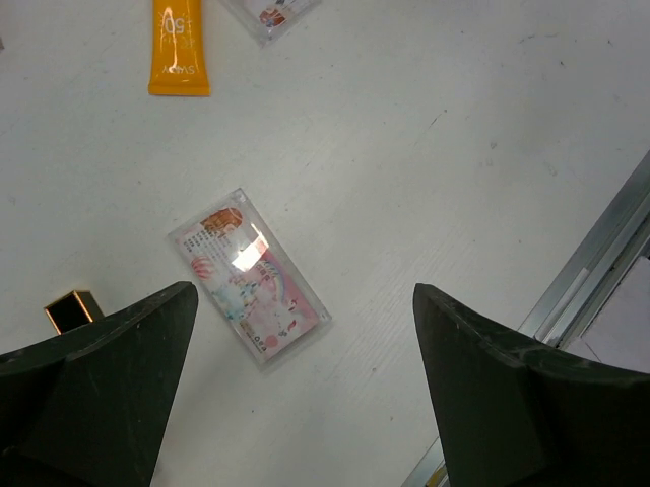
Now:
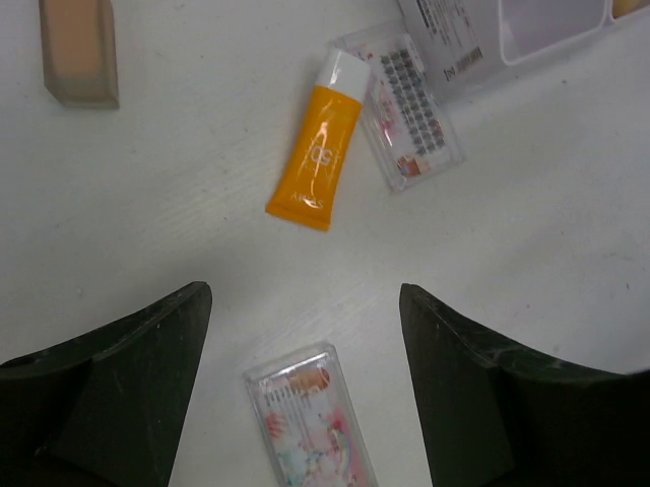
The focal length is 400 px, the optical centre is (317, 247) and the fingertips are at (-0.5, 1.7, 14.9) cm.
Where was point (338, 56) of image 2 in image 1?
out of view
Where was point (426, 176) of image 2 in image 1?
[291, 19]
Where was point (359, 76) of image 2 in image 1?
out of view
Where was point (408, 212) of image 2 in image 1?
[285, 57]
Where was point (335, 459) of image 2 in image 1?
[269, 287]
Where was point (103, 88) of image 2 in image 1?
out of view
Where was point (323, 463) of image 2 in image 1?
[258, 293]
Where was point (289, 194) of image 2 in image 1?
[161, 69]
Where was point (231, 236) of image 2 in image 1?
[126, 123]
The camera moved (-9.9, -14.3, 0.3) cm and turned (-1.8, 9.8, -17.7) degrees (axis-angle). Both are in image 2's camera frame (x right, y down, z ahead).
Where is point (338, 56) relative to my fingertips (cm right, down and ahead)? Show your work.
Same point in image 1: out of view, so can't triangulate
Depth by eye ≈ 25.9 cm
Right of the camera = (x - centre x) * depth / focal length = (338 - 317) * 25.9 / 400 = 1.4 cm
Down from the camera = (y - centre y) * depth / focal length = (56 - 247) * 25.9 / 400 = -12.4 cm
Offset = (right, down, depth) - fingertips = (1.4, -12.4, 25.9) - (-0.5, 1.7, 14.9) = (1.9, -14.1, 11.0) cm
Would the fingertips close on that exact spot? no
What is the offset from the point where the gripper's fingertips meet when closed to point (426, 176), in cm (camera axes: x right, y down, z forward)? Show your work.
Same point in image 1: (291, 19)
Lens distortion: small
With the camera's turn undone = (291, 19) rotated by (1.8, -9.8, 17.7) degrees = (297, -8)
Parallax in y = -8 - 176 = -184 px
Pixels from centre = -8 - 247 = -255 px
Depth = (focal length * move down - pixels from centre * move ahead) / parallax = (400 * (-14.3) - (-255) * 0.3) / (-184) = (-5720 - (-76.5)) / (-184) = -5643.5 / (-184) = 30.7 cm
Right of the camera = (x - centre x) * depth / focal length = (426 - 317) * 30.7 / 400 = 8.4 cm
Down from the camera = (y - centre y) * depth / focal length = (176 - 247) * 30.7 / 400 = -5.4 cm
Offset = (right, down, depth) - fingertips = (8.4, -5.4, 30.7) - (-0.5, 1.7, 14.9) = (8.9, -7.1, 15.8) cm
Would the fingertips close on that exact spot? no
